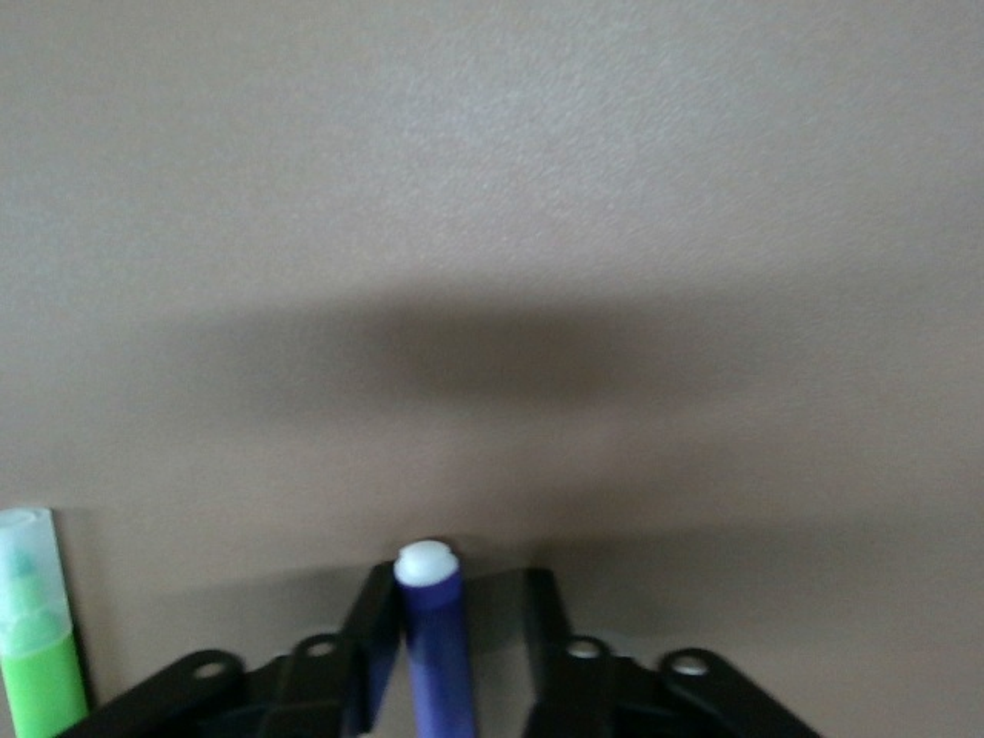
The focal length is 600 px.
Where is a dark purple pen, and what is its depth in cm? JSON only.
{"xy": [435, 631], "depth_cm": 14.1}
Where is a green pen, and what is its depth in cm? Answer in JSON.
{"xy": [34, 631], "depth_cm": 15.8}
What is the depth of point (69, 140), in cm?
13.7
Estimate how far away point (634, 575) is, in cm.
15.1
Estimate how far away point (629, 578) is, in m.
0.151
